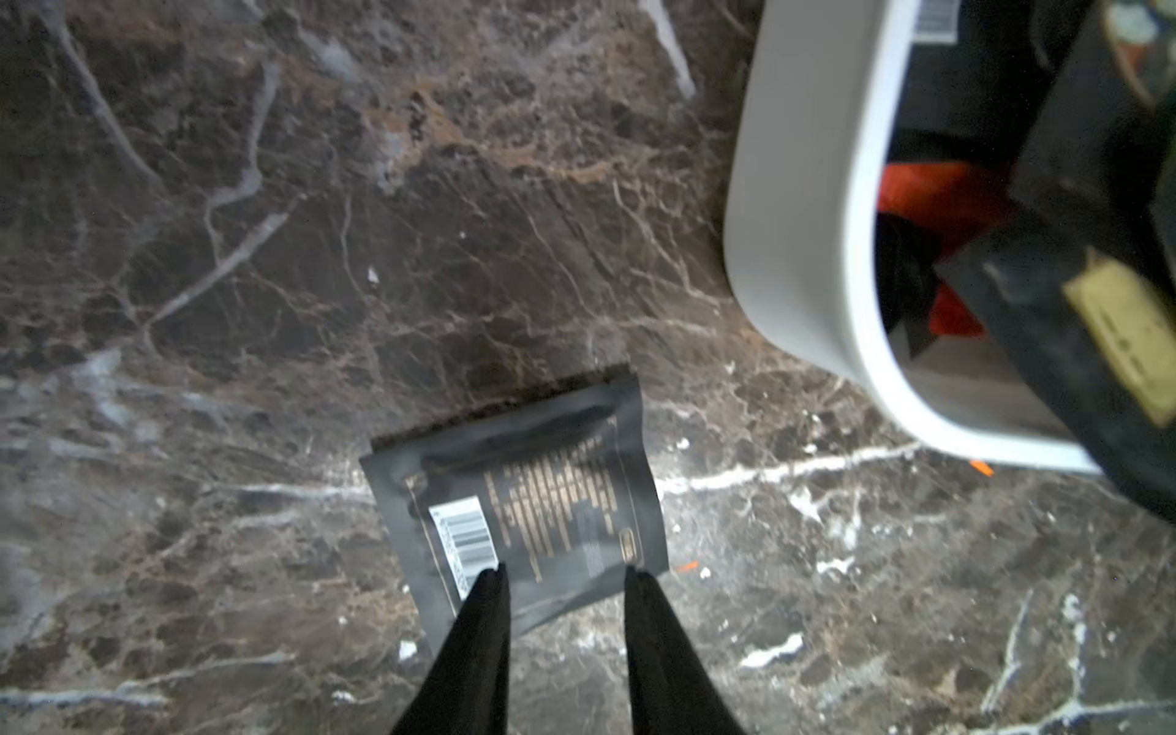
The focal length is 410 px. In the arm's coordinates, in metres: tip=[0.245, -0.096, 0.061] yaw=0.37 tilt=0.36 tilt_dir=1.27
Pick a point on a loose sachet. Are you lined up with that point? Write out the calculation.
Loose sachet: pixel (535, 489)
Where the gripper would land: (547, 494)
Gap right in the image: about -0.004 m
Gap up in the image: about 0.003 m
Image right, in the arm's axes = (cos(yaw), sin(yaw)) = (cos(0.37), sin(0.37)) = (0.932, 0.362)
Image up, in the arm's axes = (-sin(yaw), cos(yaw)) = (-0.362, 0.932)
Move = gap right * image right + gap up * image up = -0.004 * (0.932, 0.362) + 0.003 * (-0.362, 0.932) = (-0.005, 0.001) m
New position = tip + move = (0.245, -0.096) + (-0.005, 0.001) = (0.240, -0.095) m
Length of the move = sqrt((-0.005)^2 + 0.001^2) = 0.005 m
Lined up (within 0.02 m)? 0.005 < 0.02, so yes
